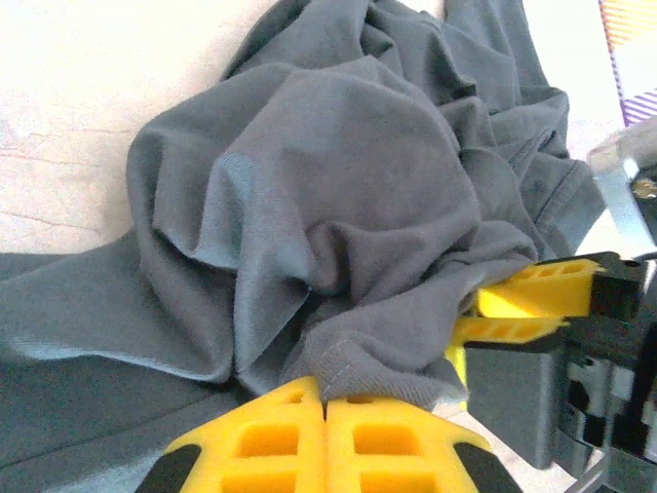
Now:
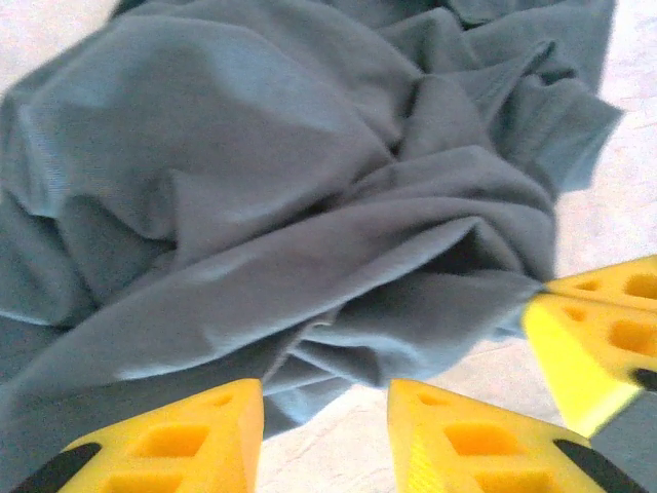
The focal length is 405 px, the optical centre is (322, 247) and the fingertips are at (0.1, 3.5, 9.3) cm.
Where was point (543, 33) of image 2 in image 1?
[533, 124]
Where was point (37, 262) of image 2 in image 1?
[187, 308]
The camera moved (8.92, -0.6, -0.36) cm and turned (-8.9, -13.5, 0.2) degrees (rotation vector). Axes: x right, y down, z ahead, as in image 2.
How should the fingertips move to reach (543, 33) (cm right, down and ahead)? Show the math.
Same point in image 1: (533, 124)
Lens distortion: small
With the camera's turn undone = (533, 124) rotated by (8.9, 13.5, -0.2) degrees = (696, 19)
Disparity in x = 696 - 543 = 153 px
Pixels from centre = 696 - 322 = 374 px
Depth = (focal length * move right - pixels from centre * move ahead) / disparity = (405 * 8.92 - 374 * (-0.36)) / 153 = (3612.6 - (-134.64)) / 153 = 3747.24 / 153 = 24.5 cm
Right of the camera: about 13.6 cm
Down from the camera: about -13.2 cm
Offset = (right, down, depth) - fingertips = (13.6, -13.2, 24.5) - (0.1, 3.5, 9.3) = (13.5, -16.7, 15.2) cm
Between the fingers? no
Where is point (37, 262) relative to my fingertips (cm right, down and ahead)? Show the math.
Same point in image 1: (187, 308)
Lens distortion: small
With the camera's turn undone = (187, 308) rotated by (8.9, 13.5, -0.2) degrees = (288, 243)
Disparity in x = 288 - 37 = 251 px
Pixels from centre = 288 - 322 = -34 px
Depth = (focal length * move right - pixels from centre * move ahead) / disparity = (405 * 8.92 - (-34) * (-0.36)) / 251 = (3612.6 - 12.24) / 251 = 3600.36 / 251 = 14.3 cm
Right of the camera = (x - centre x) * depth / focal length = (37 - 322) * 14.3 / 405 = -10.1 cm
Down from the camera = (y - centre y) * depth / focal length = (262 - 247) * 14.3 / 405 = 0.5 cm
Offset = (right, down, depth) - fingertips = (-10.1, 0.5, 14.3) - (0.1, 3.5, 9.3) = (-10.2, -3.0, 5.0) cm
Between the fingers? no
